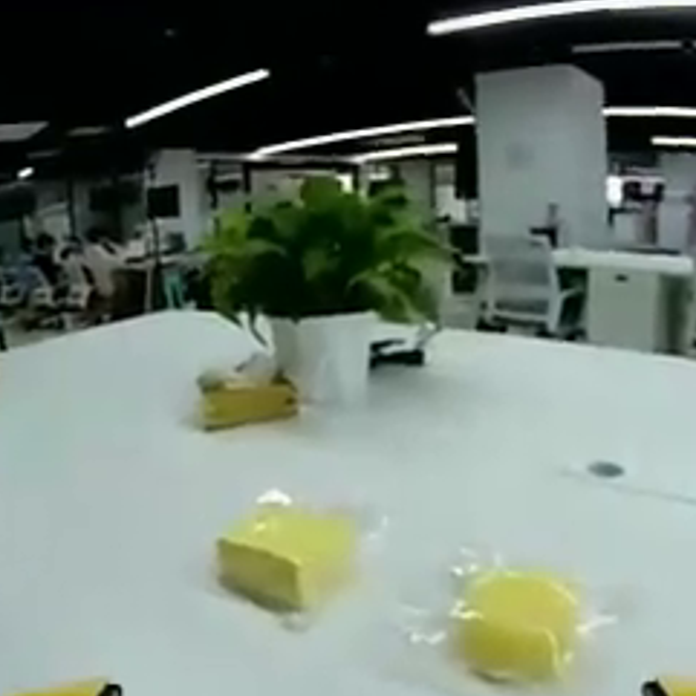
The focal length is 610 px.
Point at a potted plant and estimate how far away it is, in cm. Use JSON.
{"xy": [330, 261], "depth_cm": 79.5}
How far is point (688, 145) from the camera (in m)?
5.153
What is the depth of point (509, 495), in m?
0.586
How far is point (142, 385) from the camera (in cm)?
106.7
